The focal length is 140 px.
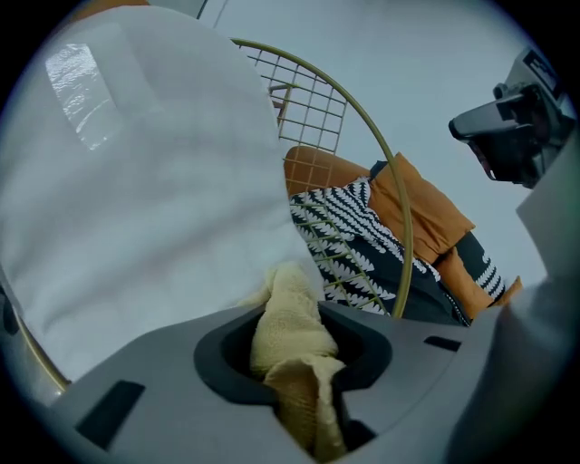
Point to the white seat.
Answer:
(136, 182)

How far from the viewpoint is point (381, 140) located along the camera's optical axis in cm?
19.7

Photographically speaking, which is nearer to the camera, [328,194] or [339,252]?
[339,252]

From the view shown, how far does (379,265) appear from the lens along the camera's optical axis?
362 millimetres

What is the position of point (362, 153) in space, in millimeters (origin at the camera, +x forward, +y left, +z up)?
(850, -533, 577)

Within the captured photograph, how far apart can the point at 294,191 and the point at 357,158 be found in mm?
739

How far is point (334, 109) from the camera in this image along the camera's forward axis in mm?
880

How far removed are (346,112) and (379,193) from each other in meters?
0.77

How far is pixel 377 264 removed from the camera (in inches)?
14.39

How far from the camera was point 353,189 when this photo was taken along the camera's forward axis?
24.84 inches

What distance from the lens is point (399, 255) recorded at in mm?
438

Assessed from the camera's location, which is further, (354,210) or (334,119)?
(334,119)

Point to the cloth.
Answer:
(288, 344)

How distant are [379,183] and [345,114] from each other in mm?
706

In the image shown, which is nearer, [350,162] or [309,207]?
[309,207]

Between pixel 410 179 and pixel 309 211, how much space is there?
1.771 ft

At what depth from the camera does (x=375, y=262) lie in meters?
0.37

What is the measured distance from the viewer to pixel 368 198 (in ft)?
2.08

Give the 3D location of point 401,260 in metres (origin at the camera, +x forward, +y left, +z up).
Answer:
(0.418, -0.409, -0.104)
